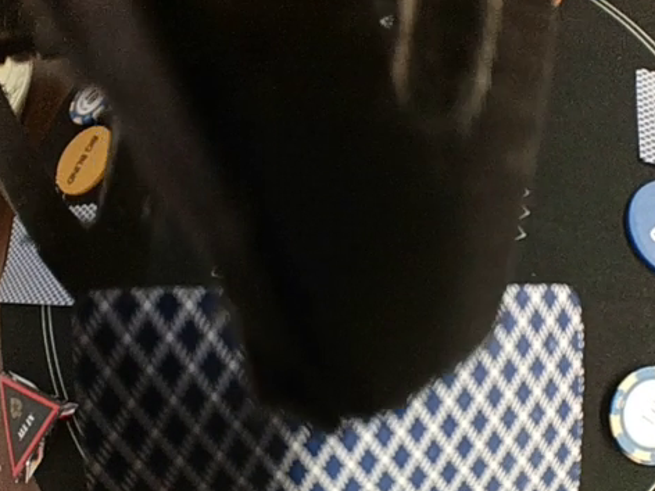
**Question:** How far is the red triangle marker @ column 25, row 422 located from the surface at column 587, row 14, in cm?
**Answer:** 40.0 centimeters

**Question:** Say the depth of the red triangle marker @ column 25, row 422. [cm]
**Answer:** 21.6 centimeters

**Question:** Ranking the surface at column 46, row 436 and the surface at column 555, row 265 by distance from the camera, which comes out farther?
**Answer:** the surface at column 46, row 436

